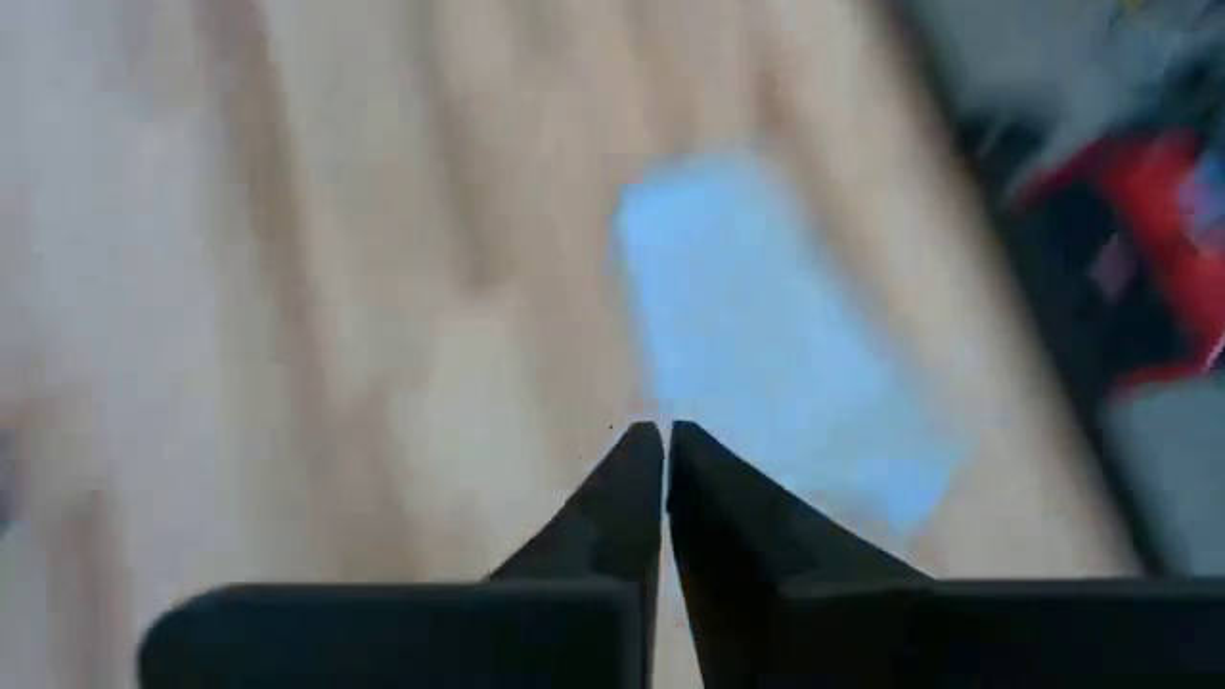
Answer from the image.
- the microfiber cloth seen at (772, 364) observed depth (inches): 14
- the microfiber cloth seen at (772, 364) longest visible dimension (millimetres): 240
